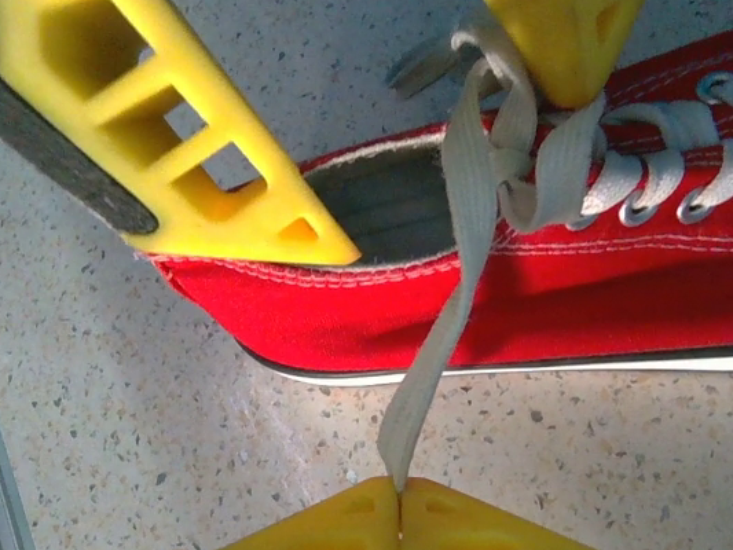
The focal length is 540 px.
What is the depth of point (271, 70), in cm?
22.6
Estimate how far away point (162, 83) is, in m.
0.067
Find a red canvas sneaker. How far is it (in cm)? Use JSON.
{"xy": [662, 238], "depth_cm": 12.3}
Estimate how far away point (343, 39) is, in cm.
21.8
